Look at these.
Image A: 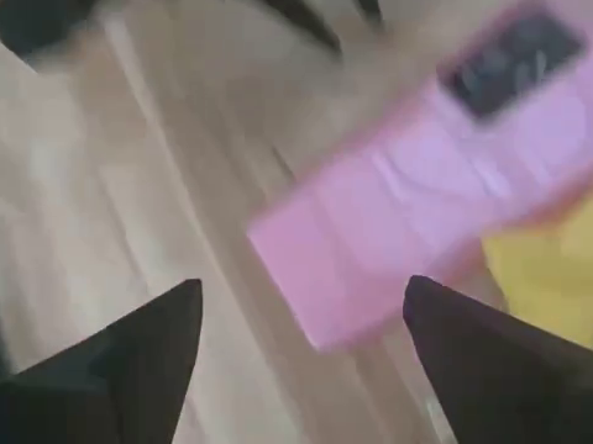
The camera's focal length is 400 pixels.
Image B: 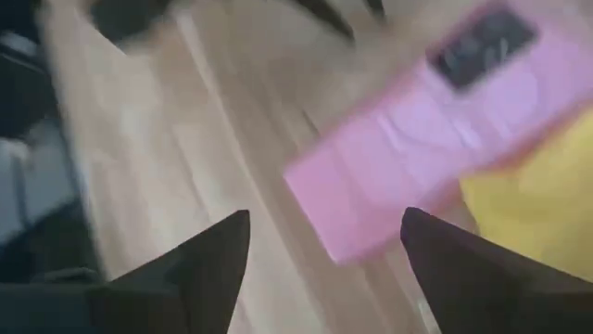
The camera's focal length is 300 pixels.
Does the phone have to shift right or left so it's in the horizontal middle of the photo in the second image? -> left
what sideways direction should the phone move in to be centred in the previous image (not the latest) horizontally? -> left
